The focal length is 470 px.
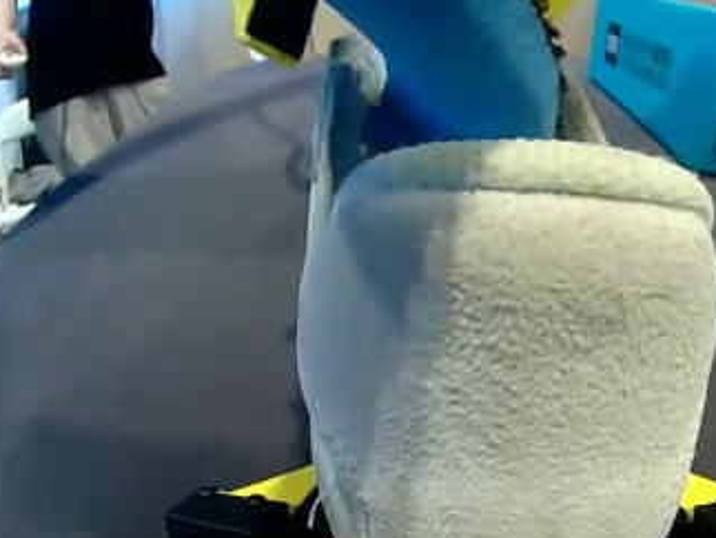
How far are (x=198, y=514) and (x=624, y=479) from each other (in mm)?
74

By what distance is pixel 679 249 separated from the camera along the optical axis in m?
0.051

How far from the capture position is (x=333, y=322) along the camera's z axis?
0.069 m

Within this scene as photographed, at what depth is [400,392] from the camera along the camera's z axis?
2.39 inches

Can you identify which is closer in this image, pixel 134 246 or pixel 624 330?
pixel 624 330

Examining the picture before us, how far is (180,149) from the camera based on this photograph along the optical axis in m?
0.462

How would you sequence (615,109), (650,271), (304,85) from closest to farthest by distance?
(650,271) < (615,109) < (304,85)

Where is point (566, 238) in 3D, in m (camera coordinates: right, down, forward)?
(0.025, -0.004, 0.052)

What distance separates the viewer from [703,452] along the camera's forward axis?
0.394 feet

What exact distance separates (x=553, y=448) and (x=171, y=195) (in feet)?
1.197

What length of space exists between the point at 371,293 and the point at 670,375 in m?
0.044

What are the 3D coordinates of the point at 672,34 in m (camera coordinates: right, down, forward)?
(0.264, -0.224, 0.312)

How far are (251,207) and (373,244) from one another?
0.271 meters

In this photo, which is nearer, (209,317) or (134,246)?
(209,317)

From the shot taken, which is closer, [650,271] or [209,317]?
[650,271]

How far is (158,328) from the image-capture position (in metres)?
0.222

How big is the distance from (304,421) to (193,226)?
190 mm

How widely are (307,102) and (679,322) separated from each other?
542 millimetres

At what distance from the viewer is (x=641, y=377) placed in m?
0.053

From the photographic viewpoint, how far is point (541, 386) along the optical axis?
5.4 cm

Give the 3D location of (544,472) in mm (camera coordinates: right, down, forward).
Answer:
(24, 28, 56)

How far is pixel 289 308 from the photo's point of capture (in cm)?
22.1

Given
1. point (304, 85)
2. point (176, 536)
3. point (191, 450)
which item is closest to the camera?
point (176, 536)
